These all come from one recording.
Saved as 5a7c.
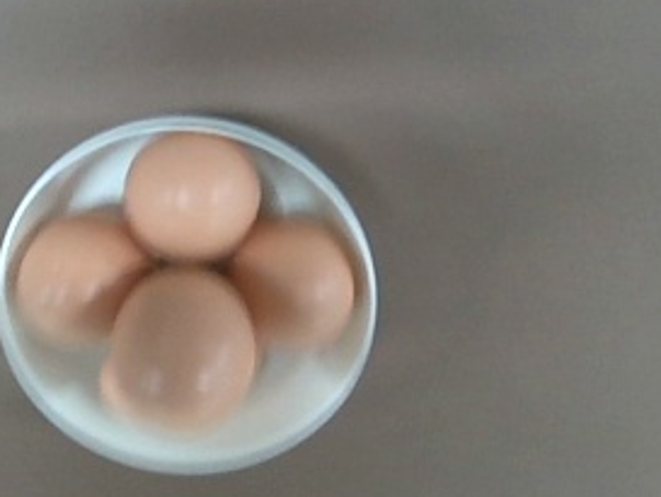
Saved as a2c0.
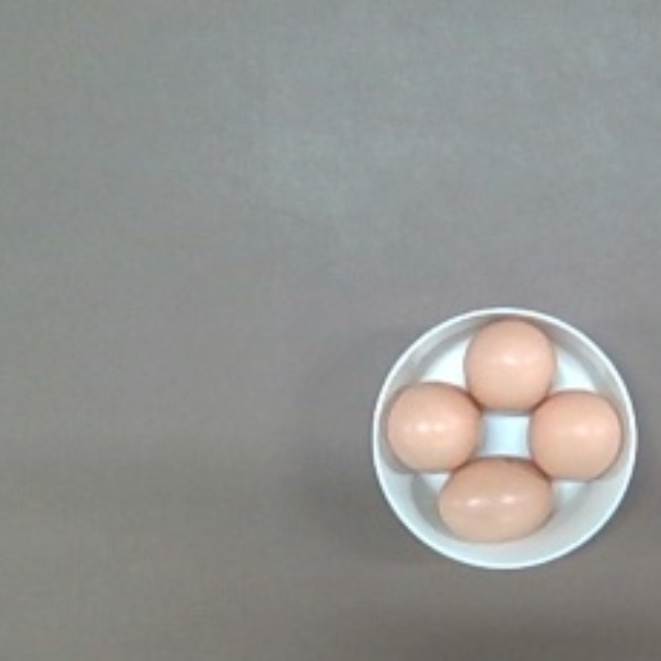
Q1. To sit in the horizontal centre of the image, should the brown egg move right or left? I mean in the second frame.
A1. left

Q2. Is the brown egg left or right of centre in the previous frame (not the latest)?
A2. left

